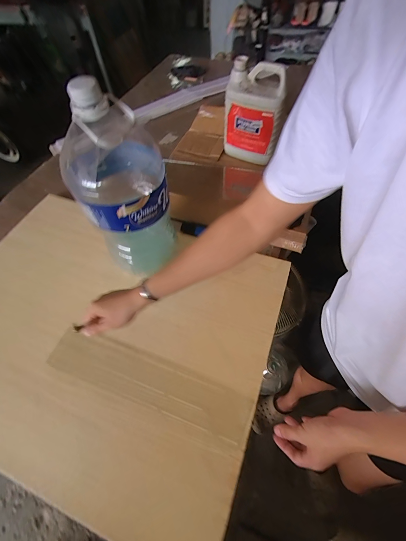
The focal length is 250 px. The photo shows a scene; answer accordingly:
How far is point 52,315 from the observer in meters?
0.615

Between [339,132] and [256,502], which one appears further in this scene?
[256,502]

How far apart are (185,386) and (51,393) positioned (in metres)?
0.281

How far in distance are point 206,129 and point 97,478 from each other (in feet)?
3.428

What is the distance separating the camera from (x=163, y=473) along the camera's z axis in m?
0.437

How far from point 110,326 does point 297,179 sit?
0.378 m

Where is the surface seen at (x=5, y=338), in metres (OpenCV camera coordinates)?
(-0.467, 0.161, 0.594)

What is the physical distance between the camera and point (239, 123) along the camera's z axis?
76.1cm

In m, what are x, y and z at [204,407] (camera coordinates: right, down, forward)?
(0.004, 0.270, 0.493)

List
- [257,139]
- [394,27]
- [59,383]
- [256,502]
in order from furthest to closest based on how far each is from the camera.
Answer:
[256,502]
[257,139]
[59,383]
[394,27]

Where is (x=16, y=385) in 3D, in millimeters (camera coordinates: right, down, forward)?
(-407, 252, 548)

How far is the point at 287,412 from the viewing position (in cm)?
106.1

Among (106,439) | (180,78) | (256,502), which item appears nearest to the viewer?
(106,439)

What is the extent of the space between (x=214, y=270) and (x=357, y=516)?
113.6 centimetres

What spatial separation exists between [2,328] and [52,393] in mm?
221

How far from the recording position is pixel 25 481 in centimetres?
44.0

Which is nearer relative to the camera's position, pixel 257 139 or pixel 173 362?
pixel 173 362

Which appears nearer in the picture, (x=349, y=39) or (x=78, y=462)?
(x=349, y=39)

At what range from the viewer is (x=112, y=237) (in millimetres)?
520

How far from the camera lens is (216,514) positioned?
402 millimetres

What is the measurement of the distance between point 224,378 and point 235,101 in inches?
29.07

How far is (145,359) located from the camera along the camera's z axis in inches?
21.29

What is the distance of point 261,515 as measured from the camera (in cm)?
95.5
